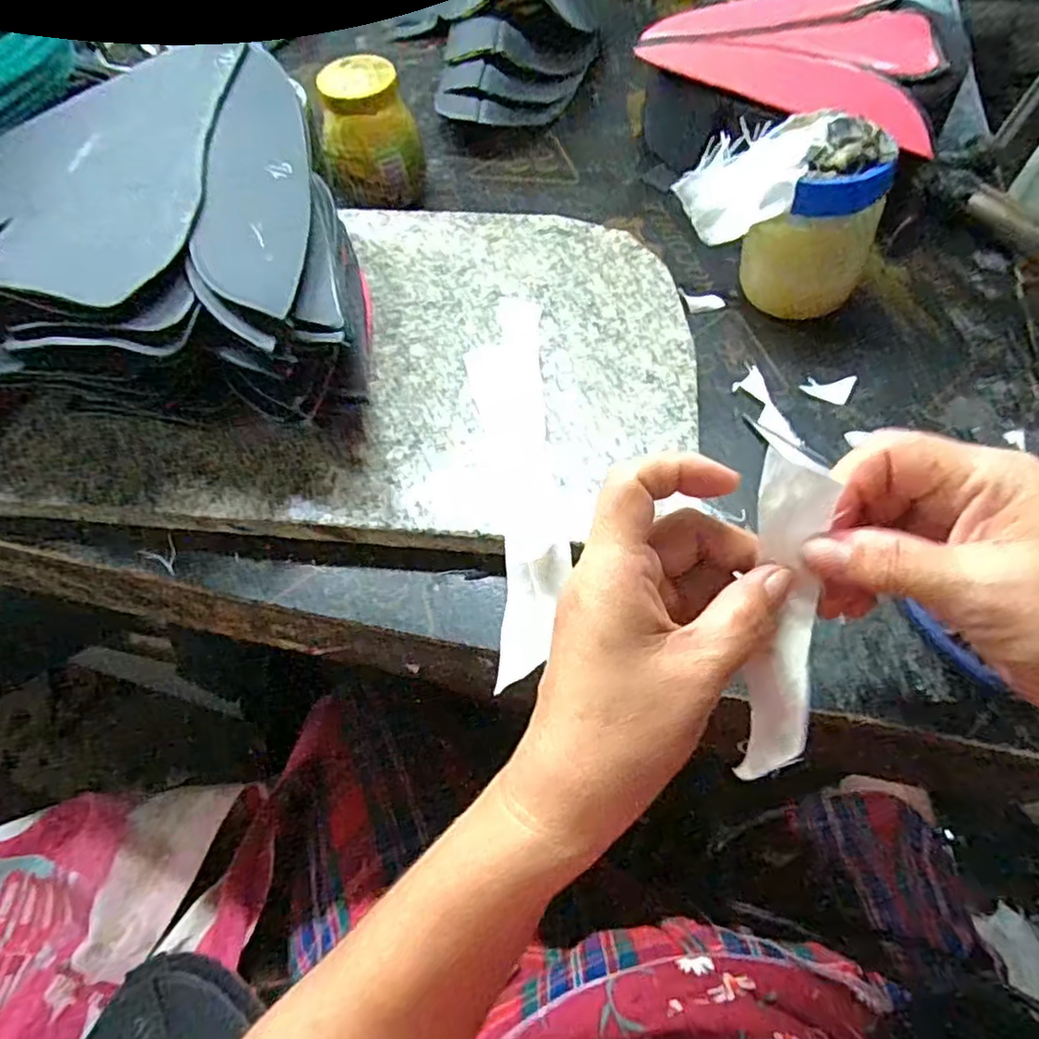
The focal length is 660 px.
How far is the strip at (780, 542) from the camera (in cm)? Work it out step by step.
Edges: (801, 462), (757, 779)
Physical size ≈ 11.4 cm
Apparent size = sqrt((801 - 757)^2 + (779 - 462)^2) = 320 px
Depth = focal length * physical size / apparent size = 660 * 11.4 / 320 = 23.5 cm
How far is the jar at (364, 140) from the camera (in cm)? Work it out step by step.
Edges: (350, 55), (388, 209)
Physical size ≈ 11.6 cm
Apparent size = sqrt((388 - 350)^2 + (209 - 55)^2) = 159 px
Depth = focal length * physical size / apparent size = 660 * 11.6 / 159 = 48.2 cm
